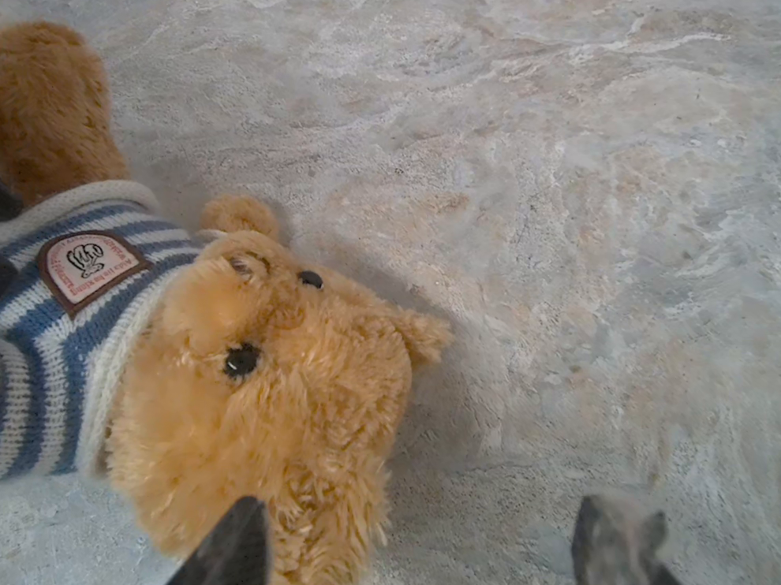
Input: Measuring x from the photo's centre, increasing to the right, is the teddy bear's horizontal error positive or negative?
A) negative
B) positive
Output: A)
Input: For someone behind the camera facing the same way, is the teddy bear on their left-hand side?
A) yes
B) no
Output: A)
